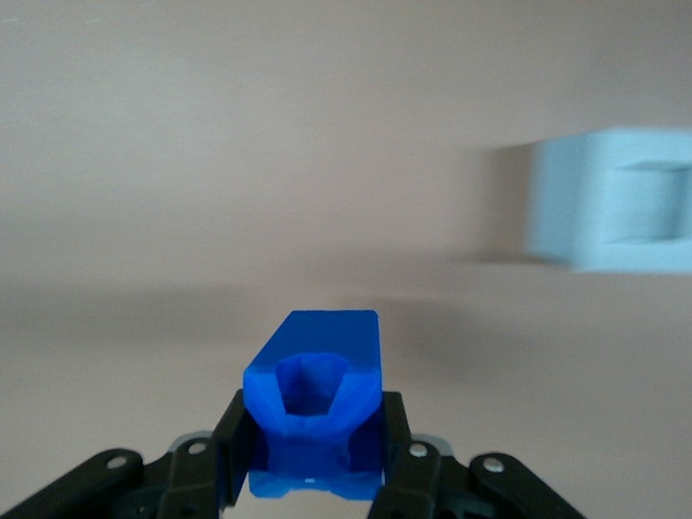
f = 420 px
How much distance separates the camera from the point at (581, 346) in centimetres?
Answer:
36.1 cm
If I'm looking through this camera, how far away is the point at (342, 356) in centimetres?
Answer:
14.6 cm
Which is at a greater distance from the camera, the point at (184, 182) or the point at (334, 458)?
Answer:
The point at (184, 182)
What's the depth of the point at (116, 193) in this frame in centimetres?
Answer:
32.6 cm
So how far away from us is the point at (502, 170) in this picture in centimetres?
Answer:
33.5 cm
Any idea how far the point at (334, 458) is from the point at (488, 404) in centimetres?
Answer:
27.5 cm
